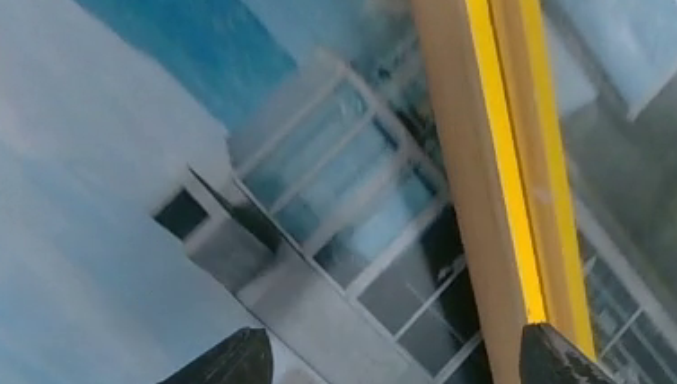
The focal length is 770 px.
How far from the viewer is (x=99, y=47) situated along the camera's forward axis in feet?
0.549

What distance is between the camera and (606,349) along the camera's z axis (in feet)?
0.717

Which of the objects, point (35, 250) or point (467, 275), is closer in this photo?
point (35, 250)

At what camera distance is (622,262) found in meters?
0.216

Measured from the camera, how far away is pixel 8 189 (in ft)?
0.544

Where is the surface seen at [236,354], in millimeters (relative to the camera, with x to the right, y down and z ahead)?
(-16, 26, 126)

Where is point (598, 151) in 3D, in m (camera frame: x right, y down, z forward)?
(0.073, -0.011, 0.208)

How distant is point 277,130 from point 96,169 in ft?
0.130

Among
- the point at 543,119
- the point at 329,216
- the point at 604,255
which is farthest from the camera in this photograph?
the point at 604,255

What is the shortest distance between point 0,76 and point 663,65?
0.547ft

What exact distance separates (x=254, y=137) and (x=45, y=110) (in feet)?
0.140

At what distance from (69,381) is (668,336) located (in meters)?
0.167

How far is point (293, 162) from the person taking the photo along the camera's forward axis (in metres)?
0.183

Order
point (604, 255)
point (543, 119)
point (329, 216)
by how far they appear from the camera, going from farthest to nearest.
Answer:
point (604, 255) → point (329, 216) → point (543, 119)

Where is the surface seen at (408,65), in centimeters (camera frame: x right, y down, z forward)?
(1.7, -3.1, 18.8)

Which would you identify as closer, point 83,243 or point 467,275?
point 83,243

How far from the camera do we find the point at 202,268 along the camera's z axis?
180 millimetres

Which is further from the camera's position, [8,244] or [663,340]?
[663,340]

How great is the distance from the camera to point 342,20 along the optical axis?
0.596 ft

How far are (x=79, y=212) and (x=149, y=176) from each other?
16 millimetres

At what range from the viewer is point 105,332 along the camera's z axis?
176mm

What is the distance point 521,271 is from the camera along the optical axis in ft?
0.571
